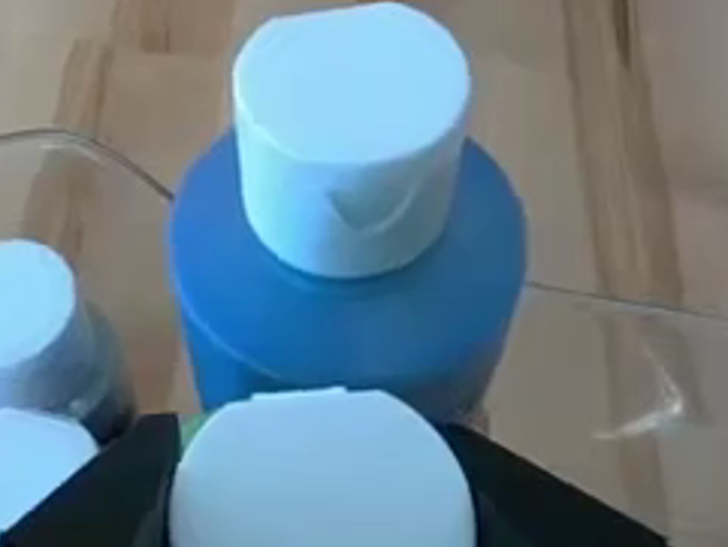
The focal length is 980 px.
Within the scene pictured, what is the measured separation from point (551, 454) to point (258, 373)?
6.56 inches

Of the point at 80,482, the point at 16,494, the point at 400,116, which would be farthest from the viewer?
the point at 16,494

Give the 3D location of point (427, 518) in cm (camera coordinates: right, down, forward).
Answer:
(0.5, 2.2, 8.8)

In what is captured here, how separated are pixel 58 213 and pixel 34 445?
152 millimetres

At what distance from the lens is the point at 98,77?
0.335 metres

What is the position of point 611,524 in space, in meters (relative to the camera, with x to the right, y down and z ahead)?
(0.019, 0.020, 0.082)

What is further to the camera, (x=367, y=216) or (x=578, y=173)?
(x=578, y=173)

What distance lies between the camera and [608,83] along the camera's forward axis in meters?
0.342

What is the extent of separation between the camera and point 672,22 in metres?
0.357

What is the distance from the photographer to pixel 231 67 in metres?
0.340

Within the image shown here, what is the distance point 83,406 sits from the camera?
179mm

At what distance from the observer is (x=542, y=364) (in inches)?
11.17

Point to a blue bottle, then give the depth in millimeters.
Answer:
(348, 255), 119 millimeters

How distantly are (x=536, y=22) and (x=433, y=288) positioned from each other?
0.824 feet

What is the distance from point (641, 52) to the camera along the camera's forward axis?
0.349m

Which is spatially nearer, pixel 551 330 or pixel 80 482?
pixel 80 482

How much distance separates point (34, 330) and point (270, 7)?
0.219 m

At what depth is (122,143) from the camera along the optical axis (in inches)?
12.60
